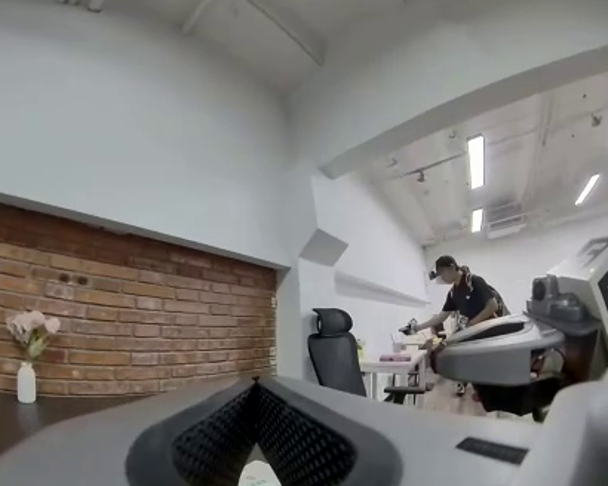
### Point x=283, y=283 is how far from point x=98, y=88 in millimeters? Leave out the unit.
1502

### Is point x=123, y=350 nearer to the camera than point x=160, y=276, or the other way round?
point x=123, y=350

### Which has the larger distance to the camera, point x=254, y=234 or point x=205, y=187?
point x=254, y=234

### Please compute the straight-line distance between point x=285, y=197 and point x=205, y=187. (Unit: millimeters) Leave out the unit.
639

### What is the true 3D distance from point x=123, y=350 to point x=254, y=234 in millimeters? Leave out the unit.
870

